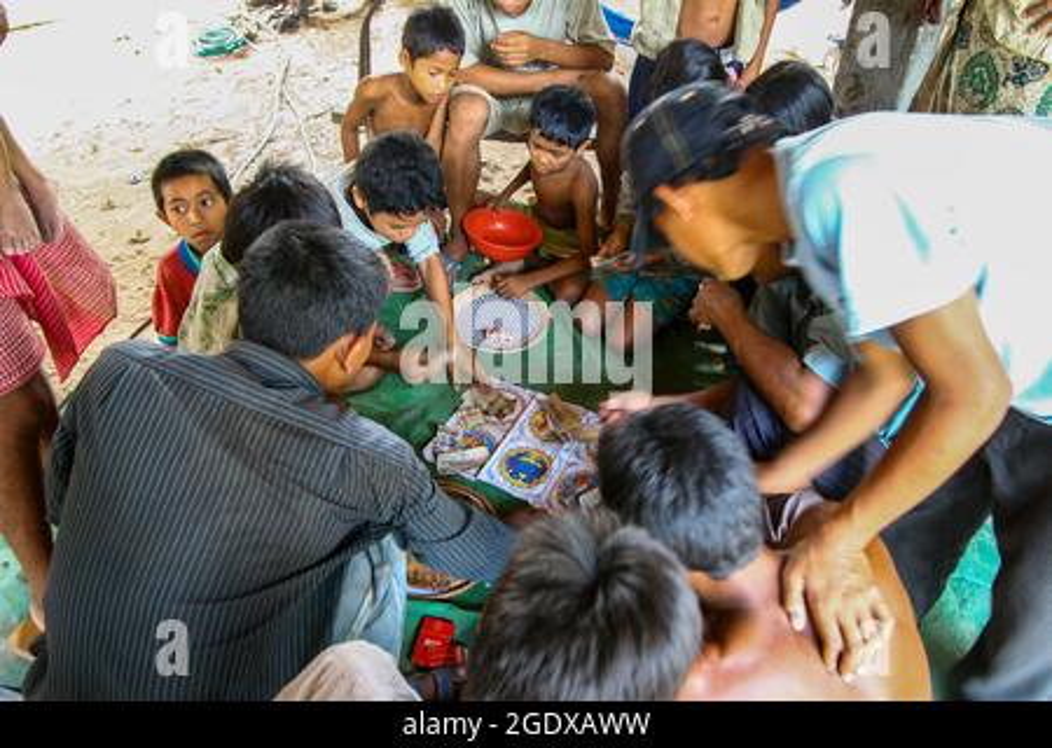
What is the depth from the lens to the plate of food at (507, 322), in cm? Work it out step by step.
Edge pixels: (455, 317), (549, 317)
Real size parallel to the image plane ~ 36.6 cm
Apparent size = 549 - 455 = 94 px
Focal length ~ 810 px
Depth = focal length * real size / apparent size = 810 * 36.6 / 94 = 315.4 cm
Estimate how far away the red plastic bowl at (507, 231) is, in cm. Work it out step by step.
Edge pixels: (463, 232), (543, 232)
Real size parallel to the image plane ~ 34.8 cm
Apparent size = 543 - 463 = 80 px
Depth = focal length * real size / apparent size = 810 * 34.8 / 80 = 352.3 cm
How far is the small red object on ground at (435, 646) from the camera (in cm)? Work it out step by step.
Edge pixels: (432, 616), (432, 669)
Real size parallel to the image plane ~ 13.9 cm
Apparent size = 669 - 616 = 53 px
Depth = focal length * real size / apparent size = 810 * 13.9 / 53 = 212.4 cm
